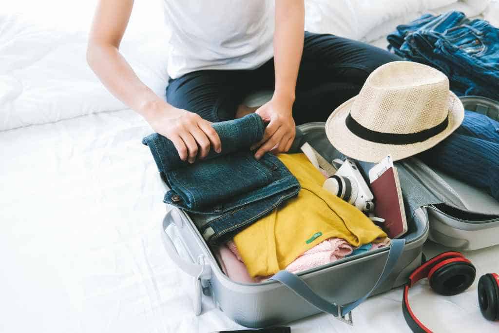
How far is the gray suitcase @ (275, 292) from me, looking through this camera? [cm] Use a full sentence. From the viewpoint of this photo, the gray suitcase @ (275, 292) is 103.0 centimeters away.
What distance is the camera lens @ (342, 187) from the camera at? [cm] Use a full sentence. The z-distance from the camera to the camera lens @ (342, 187) is 120.5 centimeters.
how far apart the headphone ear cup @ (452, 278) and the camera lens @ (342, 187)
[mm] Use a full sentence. The headphone ear cup @ (452, 278) and the camera lens @ (342, 187) are 238 millimeters apart.
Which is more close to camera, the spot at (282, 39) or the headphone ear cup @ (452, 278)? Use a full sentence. Of the spot at (282, 39) and the headphone ear cup @ (452, 278), the camera is closer to the headphone ear cup @ (452, 278).
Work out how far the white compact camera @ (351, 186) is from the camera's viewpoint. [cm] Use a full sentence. The estimated depth of the white compact camera @ (351, 186) from the camera is 121.4 centimeters.
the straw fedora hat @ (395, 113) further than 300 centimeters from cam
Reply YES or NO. NO.
